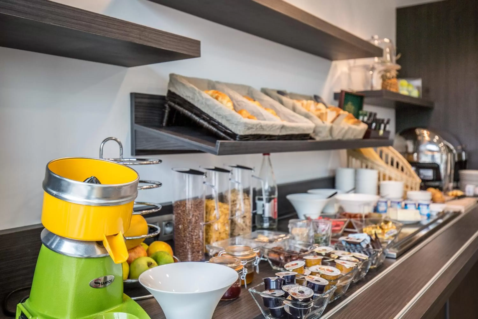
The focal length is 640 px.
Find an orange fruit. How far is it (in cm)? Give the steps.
Pixel: (136, 231)
Opposite edges: (130, 248), (141, 215)
Span in the image = √((141 - 130)² + (248 - 215)²) = 35 px
Actual span ≈ 10.2 cm
Depth = focal length · actual span / span in the image = 640 · 10.2 / 35 = 186.5 cm
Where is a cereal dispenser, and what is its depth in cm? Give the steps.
Pixel: (192, 212)
Opposite edges: (191, 260), (192, 169)
Span in the image = √((192 - 191)² + (260 - 169)²) = 91 px
Actual span ≈ 29.0 cm
Depth = focal length · actual span / span in the image = 640 · 29.0 / 91 = 204.0 cm
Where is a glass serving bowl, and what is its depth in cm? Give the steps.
Pixel: (363, 263)
Opposite edges: (339, 243), (369, 268)
Span in the image = √((369 - 339)² + (268 - 243)²) = 39 px
Actual span ≈ 12.5 cm
Depth = focal length · actual span / span in the image = 640 · 12.5 / 39 = 205.1 cm
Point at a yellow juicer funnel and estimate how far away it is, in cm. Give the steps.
Pixel: (90, 201)
Opposite edges: (46, 166), (126, 230)
Span in the image = √((126 - 46)² + (230 - 166)²) = 102 px
Actual span ≈ 23.9 cm
Depth = focal length · actual span / span in the image = 640 · 23.9 / 102 = 150.0 cm
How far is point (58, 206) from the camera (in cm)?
148.8
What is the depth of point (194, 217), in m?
2.050
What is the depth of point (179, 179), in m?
2.043
